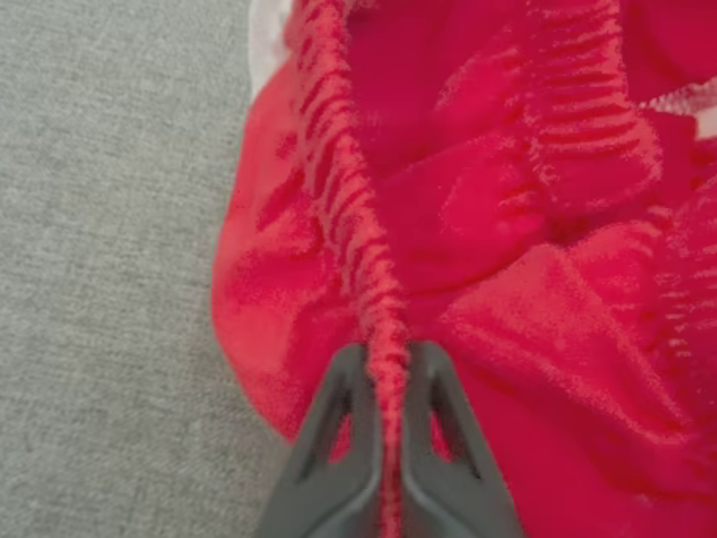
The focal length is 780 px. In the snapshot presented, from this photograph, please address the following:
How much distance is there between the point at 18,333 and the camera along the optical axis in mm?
123

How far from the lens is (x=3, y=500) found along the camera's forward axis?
0.354ft

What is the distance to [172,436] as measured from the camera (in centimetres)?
11.9

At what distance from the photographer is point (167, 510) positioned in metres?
0.11

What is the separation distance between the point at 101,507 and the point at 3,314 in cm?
3.7

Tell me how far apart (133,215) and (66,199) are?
12 millimetres

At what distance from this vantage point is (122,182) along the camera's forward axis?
0.15m

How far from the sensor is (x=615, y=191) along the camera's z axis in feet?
0.40

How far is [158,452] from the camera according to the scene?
117 mm

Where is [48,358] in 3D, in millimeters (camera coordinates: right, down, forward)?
(-49, 14, 122)

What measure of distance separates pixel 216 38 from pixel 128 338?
84 mm

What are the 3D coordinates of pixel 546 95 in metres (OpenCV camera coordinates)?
(0.029, -0.027, 0.122)

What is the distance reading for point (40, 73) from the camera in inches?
6.36

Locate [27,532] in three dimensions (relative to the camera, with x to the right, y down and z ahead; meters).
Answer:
(-0.047, 0.037, 0.107)

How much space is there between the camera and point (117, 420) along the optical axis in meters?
0.12
